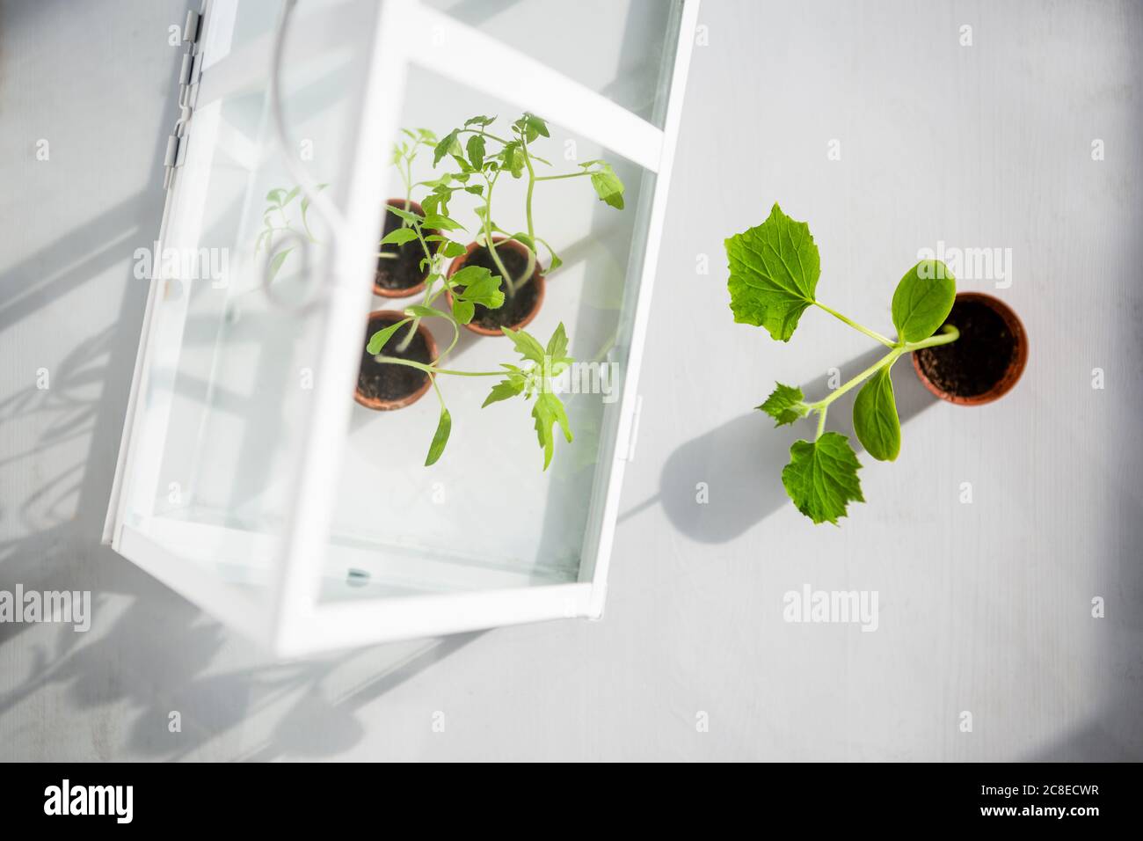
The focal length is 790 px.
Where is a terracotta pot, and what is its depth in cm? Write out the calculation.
Pixel: (1008, 371)
Endpoints: (958, 404), (1010, 308)
Apparent size = √((1010 − 958)² + (404 − 308)²) = 109 px
Physical size ≈ 6.7 cm
Distance = focal length × physical size ÷ apparent size = 790 × 6.7 ÷ 109 = 48.6 cm
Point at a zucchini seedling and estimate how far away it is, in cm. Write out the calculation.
Pixel: (778, 311)
Endpoints: (776, 204), (863, 501)
Apparent size = √((863 − 776)² + (501 − 204)²) = 309 px
Physical size ≈ 16.6 cm
Distance = focal length × physical size ÷ apparent size = 790 × 16.6 ÷ 309 = 42.4 cm
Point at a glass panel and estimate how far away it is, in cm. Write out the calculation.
Pixel: (495, 441)
Endpoints: (440, 592), (568, 129)
Apparent size = √((568 − 440)² + (592 − 129)²) = 480 px
Physical size ≈ 24.4 cm
Distance = focal length × physical size ÷ apparent size = 790 × 24.4 ÷ 480 = 40.2 cm
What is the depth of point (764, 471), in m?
0.52
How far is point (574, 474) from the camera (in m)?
0.41
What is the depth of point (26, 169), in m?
0.49
